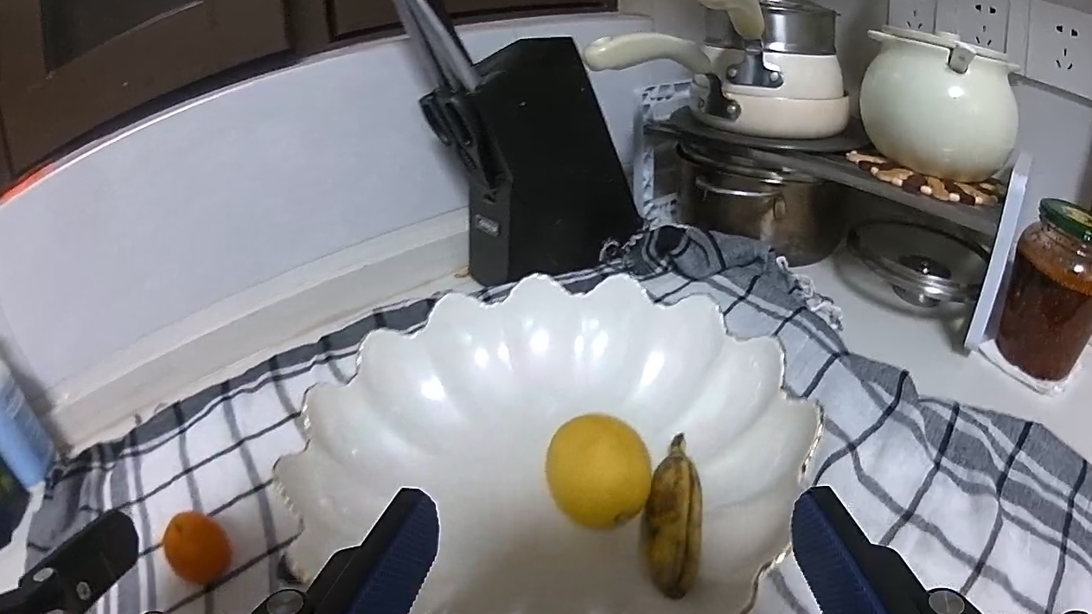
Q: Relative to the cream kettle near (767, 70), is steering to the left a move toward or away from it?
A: away from
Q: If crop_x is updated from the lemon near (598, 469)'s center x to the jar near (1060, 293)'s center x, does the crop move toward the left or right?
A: right
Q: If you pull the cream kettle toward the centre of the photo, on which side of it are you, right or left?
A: left
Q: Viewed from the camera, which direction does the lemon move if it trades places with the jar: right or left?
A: right
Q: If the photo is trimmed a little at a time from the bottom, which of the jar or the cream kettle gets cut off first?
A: the jar
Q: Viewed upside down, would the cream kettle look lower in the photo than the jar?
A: yes
